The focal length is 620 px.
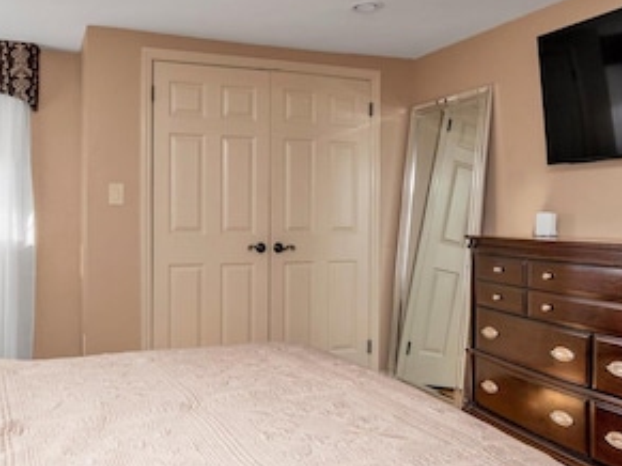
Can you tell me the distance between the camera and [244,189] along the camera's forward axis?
13.5 feet

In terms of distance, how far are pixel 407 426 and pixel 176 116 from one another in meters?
2.76

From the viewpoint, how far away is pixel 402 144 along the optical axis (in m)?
4.60

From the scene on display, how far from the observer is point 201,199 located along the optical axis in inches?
157

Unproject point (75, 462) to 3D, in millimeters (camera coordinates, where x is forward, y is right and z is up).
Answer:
(1367, -535, -517)

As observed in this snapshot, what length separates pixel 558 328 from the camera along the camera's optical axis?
283 cm

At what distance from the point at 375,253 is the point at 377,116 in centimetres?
99

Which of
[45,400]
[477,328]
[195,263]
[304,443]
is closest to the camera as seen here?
[304,443]

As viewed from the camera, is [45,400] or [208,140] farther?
[208,140]

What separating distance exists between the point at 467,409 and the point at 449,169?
62.1 inches

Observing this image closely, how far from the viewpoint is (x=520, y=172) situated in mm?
3712

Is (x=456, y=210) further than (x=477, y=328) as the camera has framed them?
Yes

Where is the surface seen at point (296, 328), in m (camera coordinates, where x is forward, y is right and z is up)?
(4.30, -0.12, -0.65)

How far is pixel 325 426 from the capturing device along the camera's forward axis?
1.67 meters

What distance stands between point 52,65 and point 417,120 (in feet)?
8.69

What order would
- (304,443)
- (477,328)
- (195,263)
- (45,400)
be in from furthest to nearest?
1. (195,263)
2. (477,328)
3. (45,400)
4. (304,443)

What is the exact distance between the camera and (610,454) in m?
2.60

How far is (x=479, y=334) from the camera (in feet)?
10.9

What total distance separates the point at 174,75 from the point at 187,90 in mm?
124

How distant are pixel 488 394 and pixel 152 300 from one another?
6.63 feet

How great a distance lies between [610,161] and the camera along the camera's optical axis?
3189 mm

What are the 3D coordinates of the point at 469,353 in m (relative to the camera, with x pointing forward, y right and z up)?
(3.39, 0.82, -0.63)

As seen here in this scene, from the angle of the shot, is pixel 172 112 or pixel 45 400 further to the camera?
pixel 172 112
